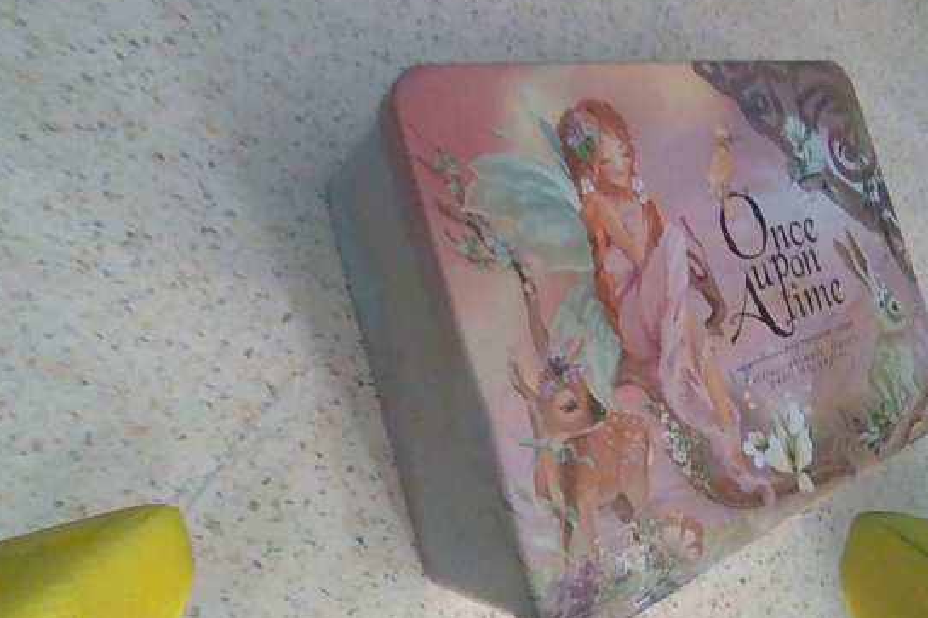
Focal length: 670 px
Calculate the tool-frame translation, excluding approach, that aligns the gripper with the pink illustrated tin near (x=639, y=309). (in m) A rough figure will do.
0.04 m to the right, 0.03 m down
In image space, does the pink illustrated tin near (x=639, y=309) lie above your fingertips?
yes
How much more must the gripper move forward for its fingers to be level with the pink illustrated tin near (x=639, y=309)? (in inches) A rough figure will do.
5 in
